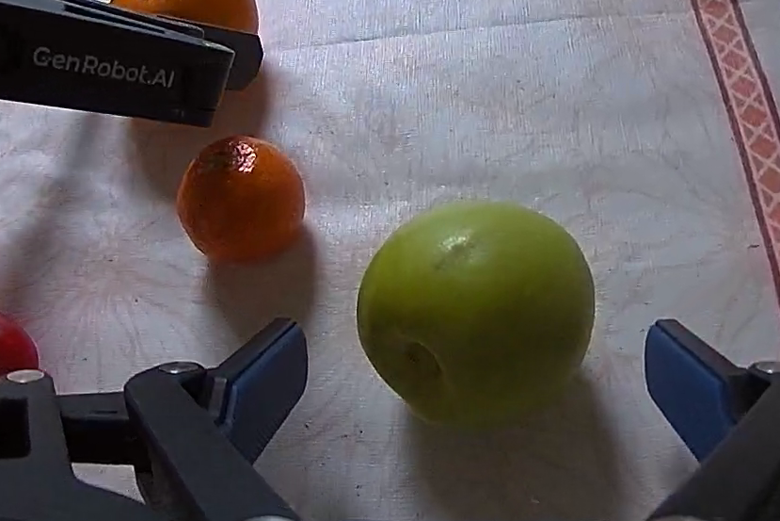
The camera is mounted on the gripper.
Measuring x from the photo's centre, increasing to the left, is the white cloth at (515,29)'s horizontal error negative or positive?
negative
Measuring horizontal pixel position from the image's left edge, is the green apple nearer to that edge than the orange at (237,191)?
no
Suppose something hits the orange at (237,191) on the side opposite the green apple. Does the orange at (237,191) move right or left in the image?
right
